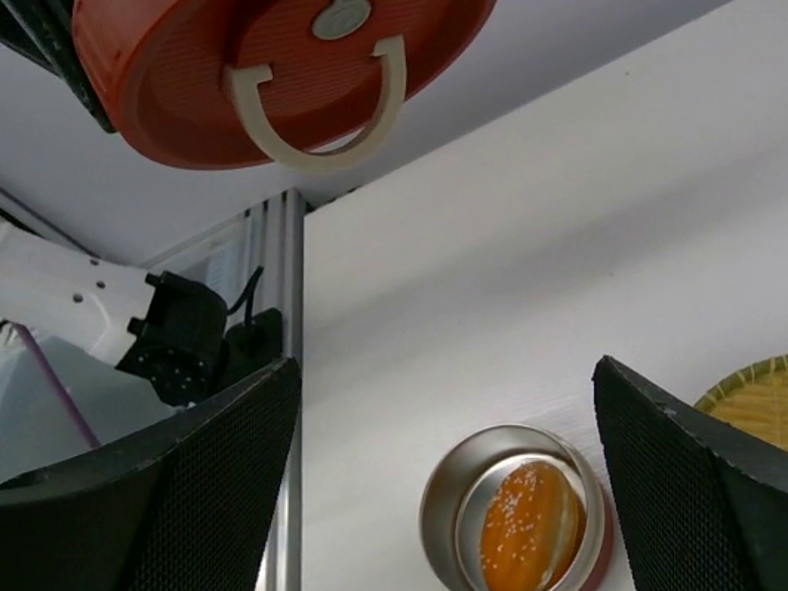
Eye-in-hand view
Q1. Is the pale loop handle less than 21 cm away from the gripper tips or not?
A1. Yes.

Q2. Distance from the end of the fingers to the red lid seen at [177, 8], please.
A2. 9.9 cm.

